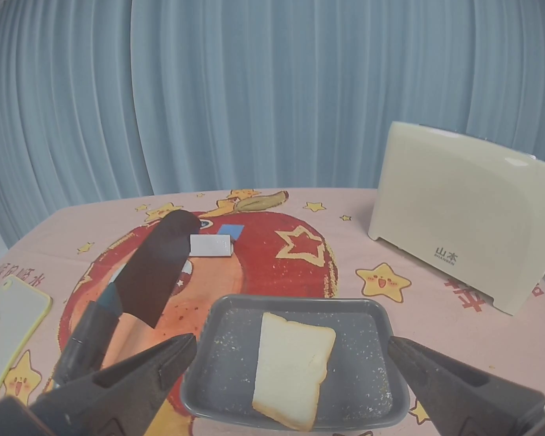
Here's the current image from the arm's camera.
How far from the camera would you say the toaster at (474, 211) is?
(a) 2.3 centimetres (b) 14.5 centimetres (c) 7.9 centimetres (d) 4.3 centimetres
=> b
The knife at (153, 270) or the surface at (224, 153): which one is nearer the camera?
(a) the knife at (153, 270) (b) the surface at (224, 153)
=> a
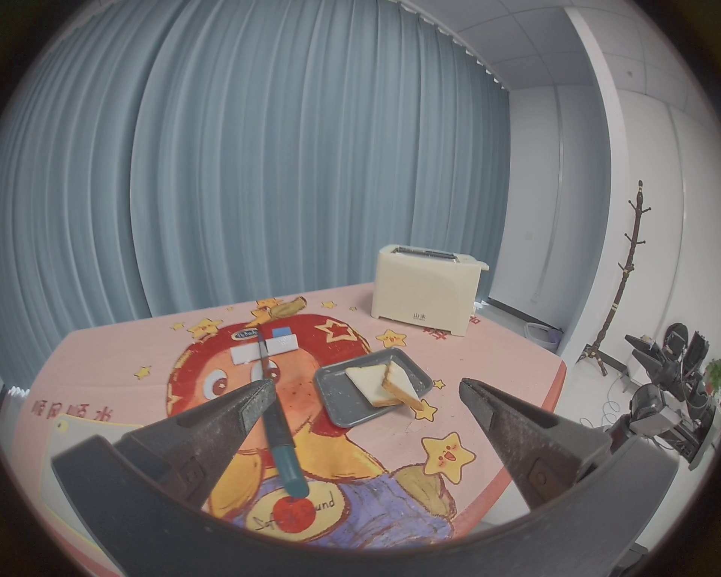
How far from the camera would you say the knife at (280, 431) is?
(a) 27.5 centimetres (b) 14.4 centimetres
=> b
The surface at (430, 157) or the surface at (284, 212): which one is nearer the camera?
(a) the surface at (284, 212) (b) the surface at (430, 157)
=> a
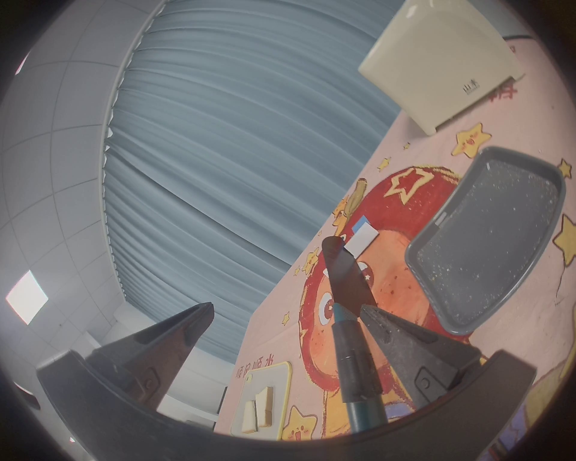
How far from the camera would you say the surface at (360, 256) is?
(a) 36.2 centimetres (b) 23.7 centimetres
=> b
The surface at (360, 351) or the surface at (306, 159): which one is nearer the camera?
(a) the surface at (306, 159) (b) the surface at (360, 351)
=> b
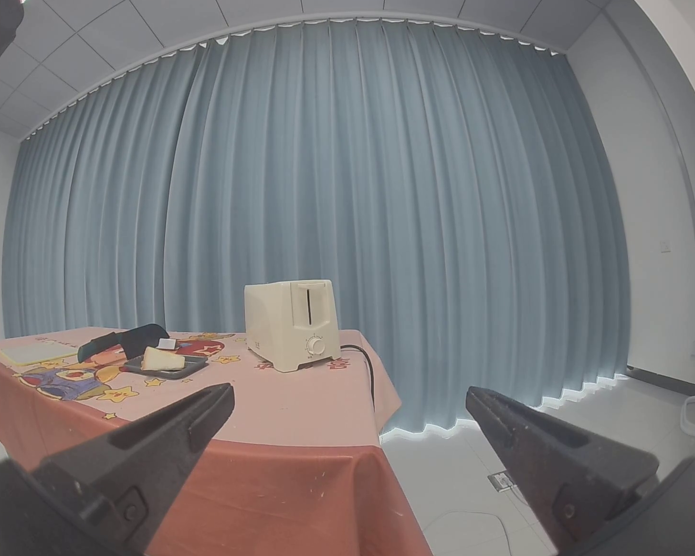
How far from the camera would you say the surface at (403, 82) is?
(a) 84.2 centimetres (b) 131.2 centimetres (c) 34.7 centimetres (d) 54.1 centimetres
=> b
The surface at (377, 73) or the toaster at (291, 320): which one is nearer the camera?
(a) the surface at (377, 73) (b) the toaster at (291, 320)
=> b
